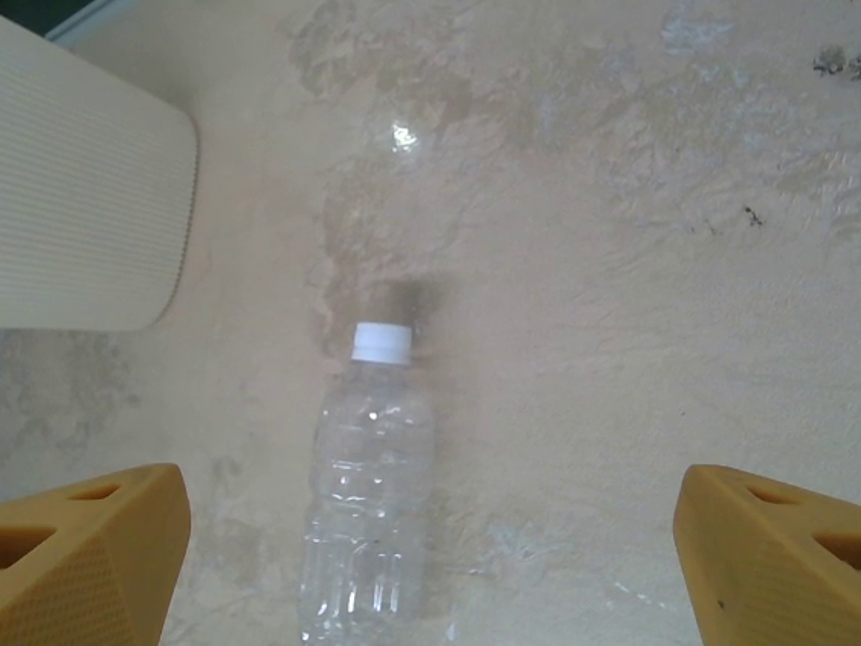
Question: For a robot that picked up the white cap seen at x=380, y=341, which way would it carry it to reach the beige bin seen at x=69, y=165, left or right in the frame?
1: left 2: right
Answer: 1

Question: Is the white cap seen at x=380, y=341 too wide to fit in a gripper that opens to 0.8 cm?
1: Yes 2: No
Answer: 1

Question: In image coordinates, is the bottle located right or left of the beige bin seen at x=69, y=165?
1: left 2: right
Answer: 2

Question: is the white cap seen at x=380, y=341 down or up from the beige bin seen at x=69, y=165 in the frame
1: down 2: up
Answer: 1

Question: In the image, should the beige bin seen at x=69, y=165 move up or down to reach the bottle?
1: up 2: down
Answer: 2

